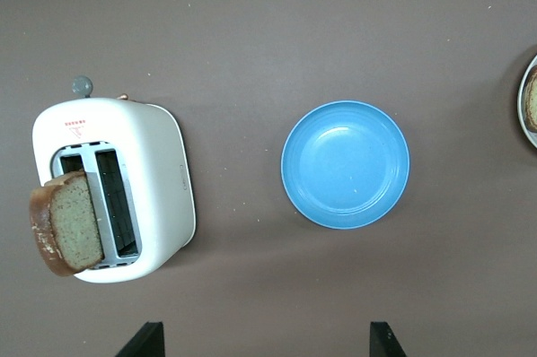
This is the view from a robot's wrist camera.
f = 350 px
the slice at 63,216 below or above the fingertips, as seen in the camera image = Above.
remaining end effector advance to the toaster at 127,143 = 242 mm.
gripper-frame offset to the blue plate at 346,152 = 98 mm to the right / 99 mm up / 397 mm forward.
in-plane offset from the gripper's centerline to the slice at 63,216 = 225 mm to the left / 26 mm up.
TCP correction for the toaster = 177 mm to the left / 103 mm up.
